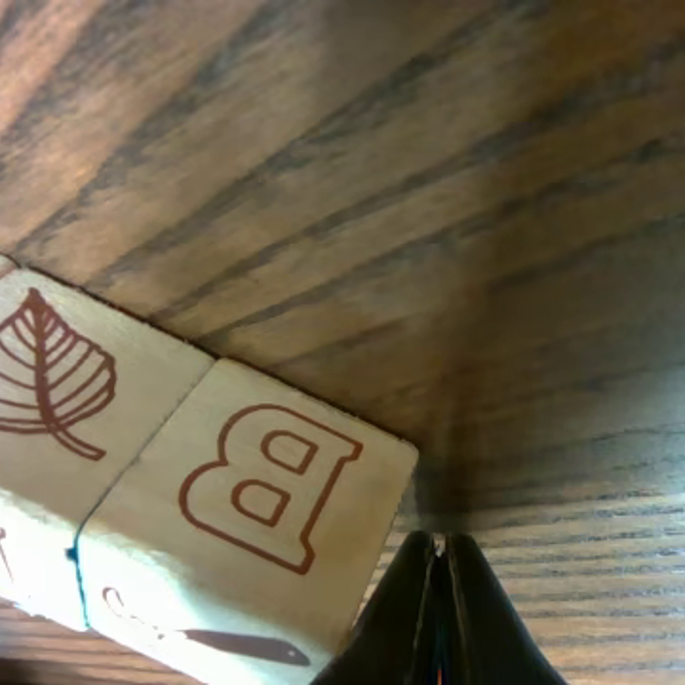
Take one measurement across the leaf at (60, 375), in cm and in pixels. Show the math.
True span ~ 1.4 cm
Edges: (11, 431), (91, 341)
Span in the image = sqrt((91 - 11)**2 + (431 - 341)**2) = 120 px
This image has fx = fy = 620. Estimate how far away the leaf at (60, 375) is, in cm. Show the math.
Depth = focal length * true span / span in the image = 620 * 1.4 / 120 = 7.2 cm
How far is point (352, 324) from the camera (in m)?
0.076
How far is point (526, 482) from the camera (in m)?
0.086
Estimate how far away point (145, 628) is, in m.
0.080
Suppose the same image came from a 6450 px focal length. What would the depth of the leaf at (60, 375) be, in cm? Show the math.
Depth = focal length * true span / span in the image = 6450 * 1.4 / 120 = 75.2 cm
